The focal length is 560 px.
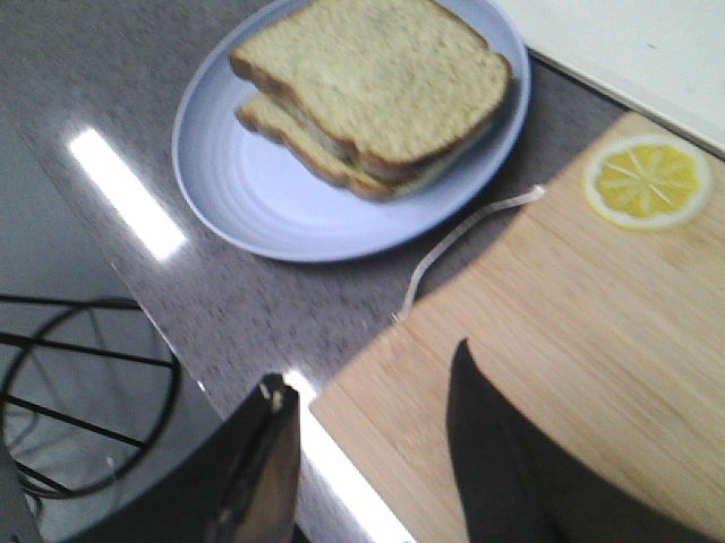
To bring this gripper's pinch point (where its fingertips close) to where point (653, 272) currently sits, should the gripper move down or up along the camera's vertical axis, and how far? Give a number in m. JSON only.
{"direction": "up", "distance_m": 0.025}

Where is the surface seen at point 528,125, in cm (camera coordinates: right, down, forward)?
(10.3, -8.1, 34.0)

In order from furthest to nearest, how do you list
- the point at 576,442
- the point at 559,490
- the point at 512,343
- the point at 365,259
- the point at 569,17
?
the point at 569,17, the point at 365,259, the point at 512,343, the point at 576,442, the point at 559,490

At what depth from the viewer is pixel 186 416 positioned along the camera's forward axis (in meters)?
1.251

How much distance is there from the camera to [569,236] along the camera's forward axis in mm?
287

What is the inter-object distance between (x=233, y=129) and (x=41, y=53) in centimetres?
23.8

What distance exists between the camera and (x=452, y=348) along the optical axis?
278 mm

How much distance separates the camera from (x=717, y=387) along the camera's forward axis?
0.796 ft

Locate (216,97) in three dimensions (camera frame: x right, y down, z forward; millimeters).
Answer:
(-100, -113, 395)

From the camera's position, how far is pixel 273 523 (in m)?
0.096

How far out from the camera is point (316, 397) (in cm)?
28.5

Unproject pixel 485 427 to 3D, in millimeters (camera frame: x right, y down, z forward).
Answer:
(20, 27, 90)

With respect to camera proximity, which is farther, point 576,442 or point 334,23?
point 334,23

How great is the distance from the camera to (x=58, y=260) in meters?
1.513

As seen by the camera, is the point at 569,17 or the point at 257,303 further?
the point at 569,17

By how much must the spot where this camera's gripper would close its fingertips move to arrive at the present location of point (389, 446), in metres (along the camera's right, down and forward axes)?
(0.011, 0.058, 0.151)

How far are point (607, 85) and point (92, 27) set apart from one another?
0.428m

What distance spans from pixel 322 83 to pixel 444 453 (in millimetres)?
206

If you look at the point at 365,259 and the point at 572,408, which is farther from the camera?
the point at 365,259

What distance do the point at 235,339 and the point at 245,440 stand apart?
0.250m

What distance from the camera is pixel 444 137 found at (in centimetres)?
29.5

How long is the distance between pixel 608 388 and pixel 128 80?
1.350 ft

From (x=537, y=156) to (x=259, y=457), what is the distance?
0.938 ft

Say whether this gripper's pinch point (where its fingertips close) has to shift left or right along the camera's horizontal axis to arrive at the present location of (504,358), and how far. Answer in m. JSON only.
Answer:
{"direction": "right", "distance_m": 0.067}

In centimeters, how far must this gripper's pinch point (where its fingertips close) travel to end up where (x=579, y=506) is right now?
5.4

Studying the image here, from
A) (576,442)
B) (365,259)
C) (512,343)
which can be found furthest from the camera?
(365,259)

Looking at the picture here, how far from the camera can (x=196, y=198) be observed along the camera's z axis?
35.2 cm
